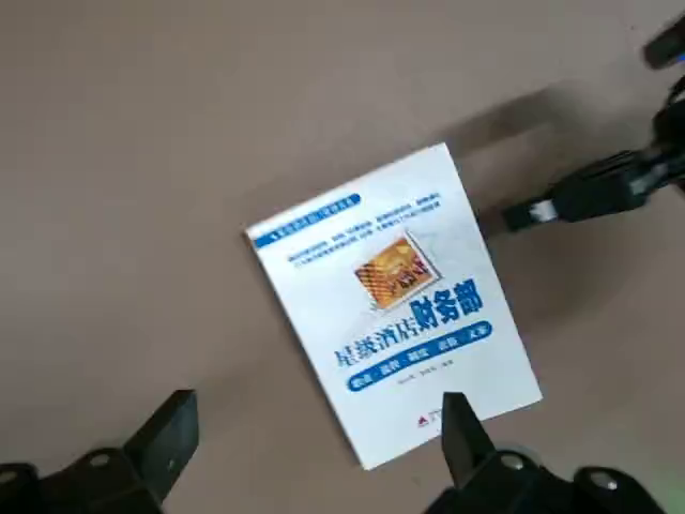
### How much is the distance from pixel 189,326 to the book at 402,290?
17.5cm

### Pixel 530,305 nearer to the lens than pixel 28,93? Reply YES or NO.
NO

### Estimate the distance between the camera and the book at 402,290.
34.9cm

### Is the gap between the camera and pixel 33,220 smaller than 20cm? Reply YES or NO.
NO

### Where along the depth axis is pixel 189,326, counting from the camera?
33.1cm

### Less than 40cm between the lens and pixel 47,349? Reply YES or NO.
YES

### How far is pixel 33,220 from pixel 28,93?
8.8cm

